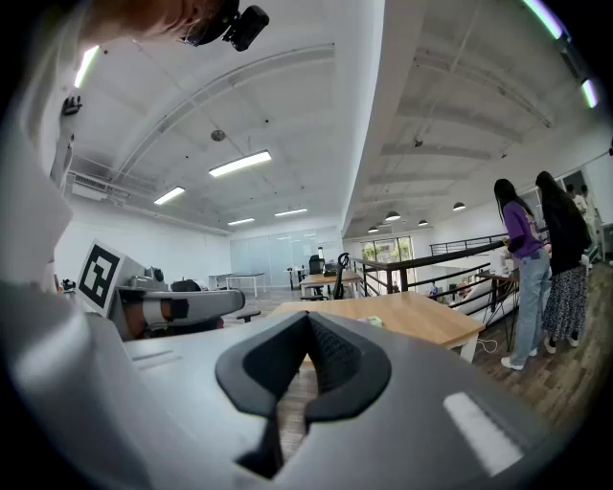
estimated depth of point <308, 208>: 19.6 feet.
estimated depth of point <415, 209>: 20.2 feet.
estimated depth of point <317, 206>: 19.5 feet.
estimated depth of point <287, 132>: 8.3 feet.
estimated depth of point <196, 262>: 15.1 feet.
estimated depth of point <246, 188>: 14.4 feet.
